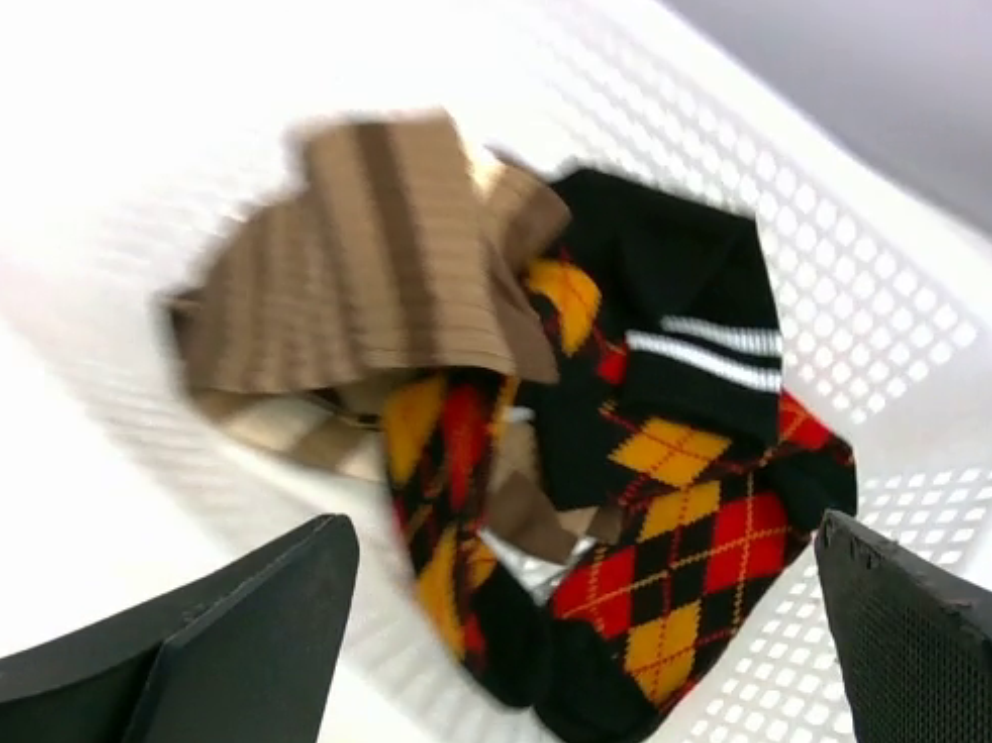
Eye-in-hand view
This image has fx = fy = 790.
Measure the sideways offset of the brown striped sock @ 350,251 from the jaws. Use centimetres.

Something like 6.4 cm left.

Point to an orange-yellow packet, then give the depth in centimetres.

I can't answer that: there isn't an orange-yellow packet in the photo.

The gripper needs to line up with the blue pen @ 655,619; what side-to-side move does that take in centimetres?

There isn't a blue pen in this view.

